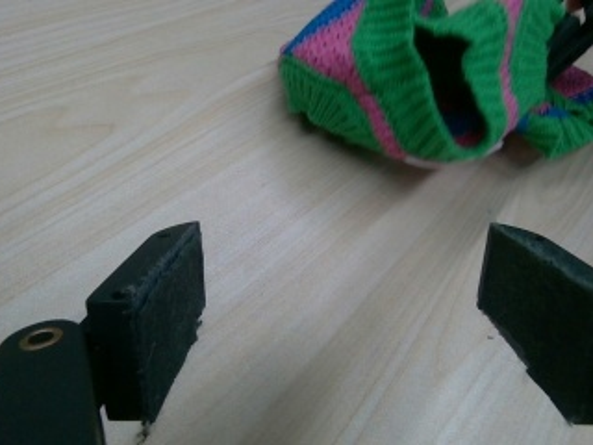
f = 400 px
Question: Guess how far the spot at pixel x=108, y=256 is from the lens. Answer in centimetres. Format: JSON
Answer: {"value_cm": 14.7}

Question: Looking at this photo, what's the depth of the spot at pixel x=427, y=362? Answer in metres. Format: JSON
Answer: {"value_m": 0.146}

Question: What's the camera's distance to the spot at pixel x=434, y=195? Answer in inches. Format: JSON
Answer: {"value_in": 7.7}

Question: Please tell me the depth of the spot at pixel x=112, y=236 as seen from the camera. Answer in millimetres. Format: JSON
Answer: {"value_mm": 151}

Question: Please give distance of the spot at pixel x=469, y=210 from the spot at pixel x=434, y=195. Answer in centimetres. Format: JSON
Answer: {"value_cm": 1.9}

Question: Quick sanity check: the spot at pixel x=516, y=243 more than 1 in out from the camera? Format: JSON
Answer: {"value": true}

